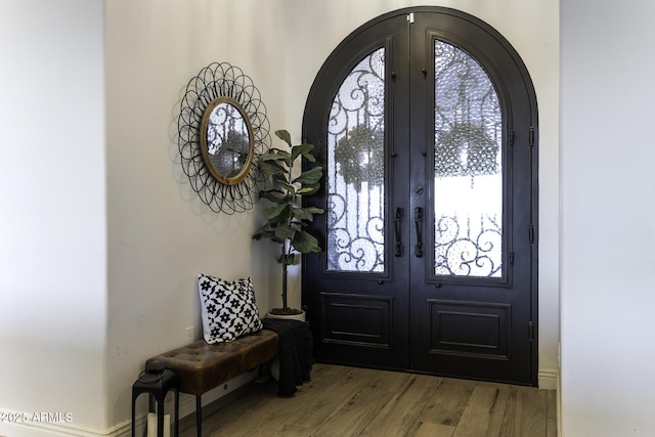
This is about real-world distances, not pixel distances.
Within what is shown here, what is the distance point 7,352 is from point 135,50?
1753 millimetres

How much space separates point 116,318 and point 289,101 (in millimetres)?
2395

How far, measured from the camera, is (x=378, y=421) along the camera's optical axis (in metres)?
2.88

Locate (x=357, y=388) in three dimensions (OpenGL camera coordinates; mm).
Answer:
(209, -1177, -3451)

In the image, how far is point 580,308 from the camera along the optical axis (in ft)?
5.91

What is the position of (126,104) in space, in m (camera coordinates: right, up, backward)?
(-1.02, 0.58, -2.53)

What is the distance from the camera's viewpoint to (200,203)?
10.1ft

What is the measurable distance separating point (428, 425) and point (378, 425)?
28cm

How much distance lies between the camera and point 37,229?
8.49ft

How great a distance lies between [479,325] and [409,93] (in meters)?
1.80

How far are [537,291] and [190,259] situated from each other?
2.34m

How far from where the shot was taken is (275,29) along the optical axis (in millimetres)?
4016

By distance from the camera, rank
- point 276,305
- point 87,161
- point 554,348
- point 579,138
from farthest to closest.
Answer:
point 276,305 → point 554,348 → point 87,161 → point 579,138

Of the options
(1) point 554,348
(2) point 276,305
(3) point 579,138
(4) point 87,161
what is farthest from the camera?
(2) point 276,305

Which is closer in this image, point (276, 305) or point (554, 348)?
point (554, 348)

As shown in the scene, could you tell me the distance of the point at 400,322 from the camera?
3816 mm

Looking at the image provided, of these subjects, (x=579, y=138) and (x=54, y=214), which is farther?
(x=54, y=214)

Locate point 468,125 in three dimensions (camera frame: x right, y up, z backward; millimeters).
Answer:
(1027, 680, -3635)

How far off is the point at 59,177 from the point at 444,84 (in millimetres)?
2642

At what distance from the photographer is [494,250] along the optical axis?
3.56 metres

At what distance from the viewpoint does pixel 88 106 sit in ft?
7.99

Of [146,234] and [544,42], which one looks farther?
[544,42]

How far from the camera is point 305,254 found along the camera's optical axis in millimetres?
4137
